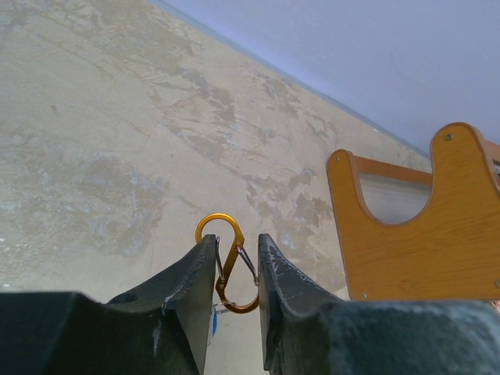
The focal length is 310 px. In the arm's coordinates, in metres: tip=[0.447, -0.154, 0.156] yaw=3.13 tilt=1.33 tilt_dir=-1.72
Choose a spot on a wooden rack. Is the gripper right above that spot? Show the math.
Wooden rack: at (438, 255)
Spot straight below the gripper: (163, 284)
Error right in the image ~ 0.210 m
Error up in the image ~ 0.023 m
Image right, in the arm's axes = (cos(yaw), sin(yaw)) = (cos(3.13), sin(3.13)) = (-1.000, 0.012)
Image up, in the arm's axes = (-sin(yaw), cos(yaw)) = (-0.012, -1.000)
Move = error right * image right + error up * image up = 0.210 * (-1.000, 0.012) + 0.023 * (-0.012, -1.000) = (-0.210, -0.020) m
Target = tip + move = (0.447, -0.154) + (-0.210, -0.020) = (0.237, -0.174) m
Distance to move = sqrt((-0.210)**2 + (-0.020)**2) = 0.211 m
Lined up (within 0.02 m)? 0.211 >= 0.02, so no
